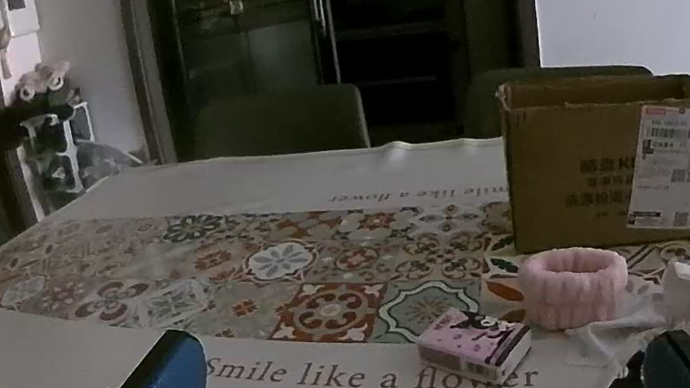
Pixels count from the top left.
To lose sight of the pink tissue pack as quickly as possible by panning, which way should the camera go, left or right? left
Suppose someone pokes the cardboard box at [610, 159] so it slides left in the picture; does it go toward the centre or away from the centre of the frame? toward the centre
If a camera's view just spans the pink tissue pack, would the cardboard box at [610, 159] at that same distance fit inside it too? no
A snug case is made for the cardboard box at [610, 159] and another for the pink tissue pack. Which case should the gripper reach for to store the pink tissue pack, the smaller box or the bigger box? the smaller box
